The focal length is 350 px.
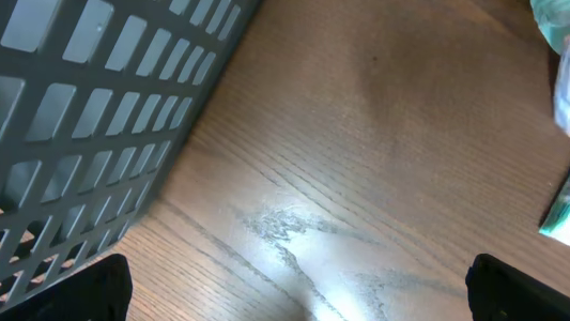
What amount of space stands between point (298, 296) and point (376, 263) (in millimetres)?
72

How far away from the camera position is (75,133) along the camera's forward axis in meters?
0.166

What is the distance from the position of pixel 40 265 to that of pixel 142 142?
0.089 metres

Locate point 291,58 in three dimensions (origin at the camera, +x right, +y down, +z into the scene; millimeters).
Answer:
(5, -83, 280)

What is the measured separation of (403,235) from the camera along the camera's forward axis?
270mm

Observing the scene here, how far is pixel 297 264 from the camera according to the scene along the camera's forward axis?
292mm

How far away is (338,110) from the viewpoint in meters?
0.274

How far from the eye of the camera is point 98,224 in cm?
22.8

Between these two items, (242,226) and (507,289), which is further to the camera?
(242,226)

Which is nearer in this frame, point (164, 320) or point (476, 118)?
point (476, 118)

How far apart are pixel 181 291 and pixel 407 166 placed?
0.748 feet

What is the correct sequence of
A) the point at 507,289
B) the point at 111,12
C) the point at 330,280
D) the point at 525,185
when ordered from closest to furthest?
1. the point at 507,289
2. the point at 111,12
3. the point at 525,185
4. the point at 330,280

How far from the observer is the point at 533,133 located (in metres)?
0.242

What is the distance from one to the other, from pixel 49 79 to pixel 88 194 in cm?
8.4

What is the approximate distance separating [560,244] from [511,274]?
0.739ft

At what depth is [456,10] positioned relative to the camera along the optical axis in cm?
24.9

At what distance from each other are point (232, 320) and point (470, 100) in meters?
0.268

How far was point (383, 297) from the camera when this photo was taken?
27.7 centimetres

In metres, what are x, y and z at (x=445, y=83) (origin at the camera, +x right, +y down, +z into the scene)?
(0.120, -0.057, 0.254)

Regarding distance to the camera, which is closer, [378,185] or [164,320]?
[378,185]

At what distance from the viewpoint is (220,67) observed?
11.00 inches

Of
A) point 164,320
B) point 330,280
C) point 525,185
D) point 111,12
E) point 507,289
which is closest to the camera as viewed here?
point 507,289

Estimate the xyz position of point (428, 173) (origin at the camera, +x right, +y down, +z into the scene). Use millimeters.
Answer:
(110, 10, 262)
